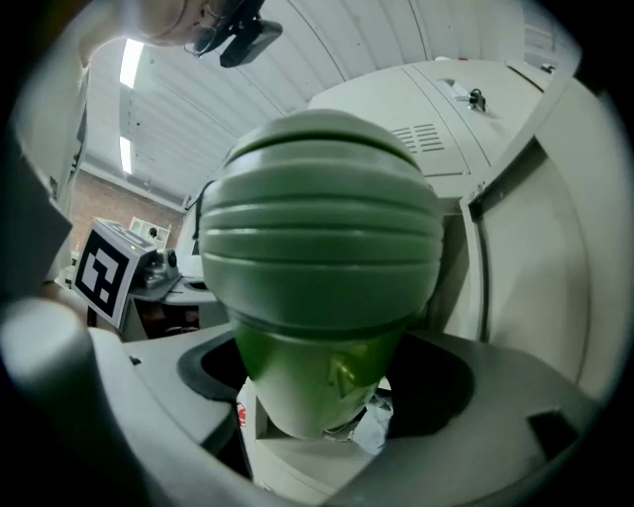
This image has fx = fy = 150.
For this image, determine the depth of the surface at (183, 249).
2632 mm
For this image, determine the depth of the surface at (177, 253).
2773 mm
For this image, determine the depth of the surface at (359, 306).
45 mm
For this image, determine the depth of the green bottle at (319, 248).
41 mm
For this image, determine the depth of the surface at (375, 238).
43 mm
For this image, determine the depth of the surface at (445, 187).
124 mm
Is the surface at (207, 175) located more distant from the camera compared to the surface at (403, 212)?
yes
